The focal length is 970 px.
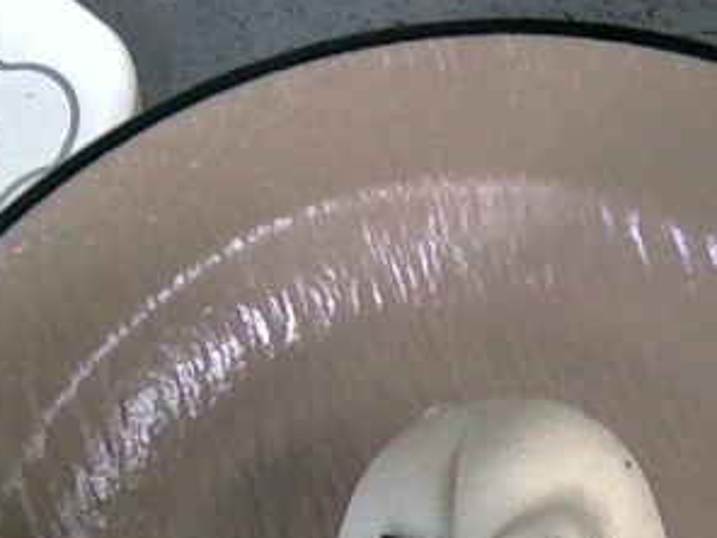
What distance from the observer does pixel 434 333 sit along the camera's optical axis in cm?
18.1

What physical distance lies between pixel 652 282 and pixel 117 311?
0.10 m

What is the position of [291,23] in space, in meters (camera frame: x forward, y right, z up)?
(0.264, -0.017, 0.063)

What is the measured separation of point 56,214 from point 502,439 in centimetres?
11.1

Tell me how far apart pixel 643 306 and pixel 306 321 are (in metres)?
0.06

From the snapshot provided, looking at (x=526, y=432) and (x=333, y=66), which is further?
(x=333, y=66)

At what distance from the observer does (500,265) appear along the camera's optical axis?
18.2 cm

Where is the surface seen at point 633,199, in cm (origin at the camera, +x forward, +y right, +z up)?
(17.7, 5.0, 1.2)

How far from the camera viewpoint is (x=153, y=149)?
181 mm

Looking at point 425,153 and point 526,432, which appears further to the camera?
point 425,153

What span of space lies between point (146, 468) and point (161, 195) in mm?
50

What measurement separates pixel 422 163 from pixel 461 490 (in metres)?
0.10

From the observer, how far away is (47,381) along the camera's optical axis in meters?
0.17

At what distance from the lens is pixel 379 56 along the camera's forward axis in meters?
0.18

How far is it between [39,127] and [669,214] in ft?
0.53

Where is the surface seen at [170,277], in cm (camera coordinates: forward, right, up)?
(18.1, -3.4, -0.2)

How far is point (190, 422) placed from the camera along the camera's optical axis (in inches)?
6.90

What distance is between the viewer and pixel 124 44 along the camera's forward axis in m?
0.27

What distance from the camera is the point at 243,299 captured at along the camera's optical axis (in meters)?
0.18

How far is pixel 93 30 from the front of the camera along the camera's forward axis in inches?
10.17
